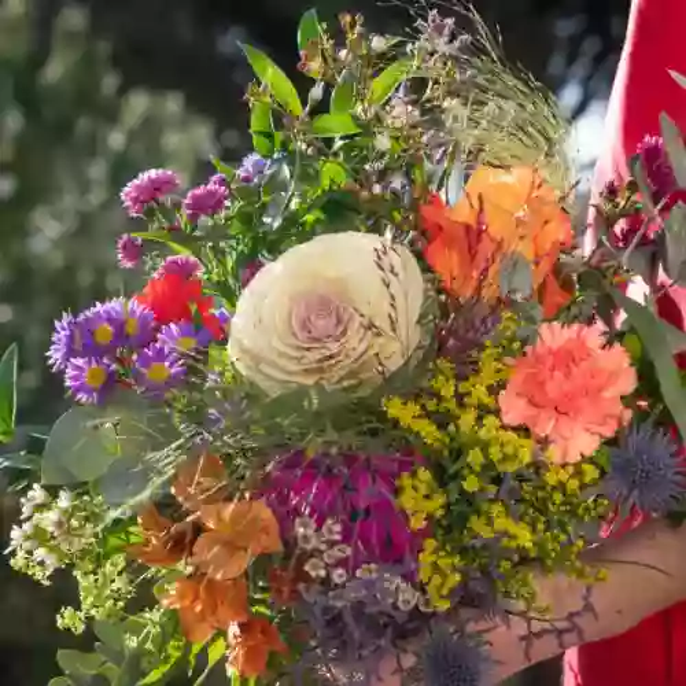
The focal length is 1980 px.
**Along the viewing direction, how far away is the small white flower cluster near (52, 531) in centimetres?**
Around 100.8 cm

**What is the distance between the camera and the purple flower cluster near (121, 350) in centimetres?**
Around 101.0 cm

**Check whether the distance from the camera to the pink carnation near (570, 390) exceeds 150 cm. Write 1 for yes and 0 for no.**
0

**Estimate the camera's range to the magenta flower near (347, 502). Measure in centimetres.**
Around 96.2 cm

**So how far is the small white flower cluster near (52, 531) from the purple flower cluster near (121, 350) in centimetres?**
Around 9.9 cm

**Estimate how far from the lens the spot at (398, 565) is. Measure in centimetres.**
Around 96.4 cm

